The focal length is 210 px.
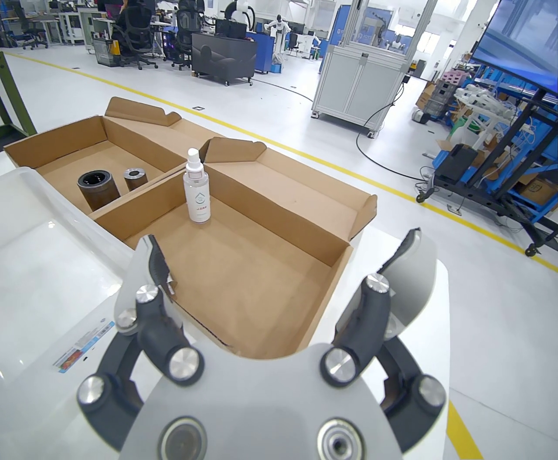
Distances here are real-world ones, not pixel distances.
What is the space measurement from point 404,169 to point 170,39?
439.5 cm

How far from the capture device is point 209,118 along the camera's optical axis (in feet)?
7.365

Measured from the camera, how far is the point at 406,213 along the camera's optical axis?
1572mm

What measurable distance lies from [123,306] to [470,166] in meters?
2.504

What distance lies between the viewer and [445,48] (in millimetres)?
4372

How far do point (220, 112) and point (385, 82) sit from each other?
1924 millimetres

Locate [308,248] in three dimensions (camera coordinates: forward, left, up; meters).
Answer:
(0.385, -0.065, -0.050)

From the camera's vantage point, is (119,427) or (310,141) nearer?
(119,427)

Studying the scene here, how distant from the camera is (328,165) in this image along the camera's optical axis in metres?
1.919

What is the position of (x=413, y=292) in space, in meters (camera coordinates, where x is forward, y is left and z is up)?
(0.080, -0.055, -0.028)

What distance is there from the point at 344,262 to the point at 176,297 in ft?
0.807

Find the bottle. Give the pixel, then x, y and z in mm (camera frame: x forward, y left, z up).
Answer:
(197, 191), at (346, 126, 48)

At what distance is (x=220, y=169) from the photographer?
0.422 m

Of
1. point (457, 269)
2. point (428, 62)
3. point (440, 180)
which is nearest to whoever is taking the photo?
point (457, 269)

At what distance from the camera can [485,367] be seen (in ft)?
2.763

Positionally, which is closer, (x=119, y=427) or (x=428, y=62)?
(x=119, y=427)

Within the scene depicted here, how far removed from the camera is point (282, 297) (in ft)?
1.072

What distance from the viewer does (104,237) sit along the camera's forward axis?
0.247 m

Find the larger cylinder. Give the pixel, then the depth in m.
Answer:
[98, 189], 0.334 m
